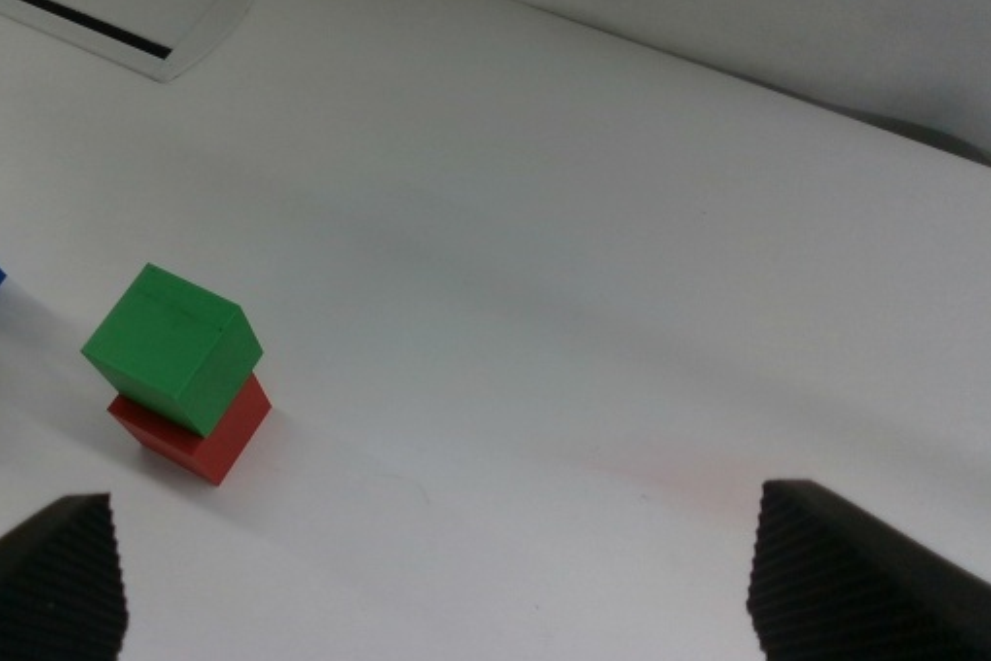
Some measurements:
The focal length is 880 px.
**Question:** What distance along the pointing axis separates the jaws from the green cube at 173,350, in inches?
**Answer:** 10.0 inches

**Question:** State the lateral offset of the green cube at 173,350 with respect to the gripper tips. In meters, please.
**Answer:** left 0.111 meters

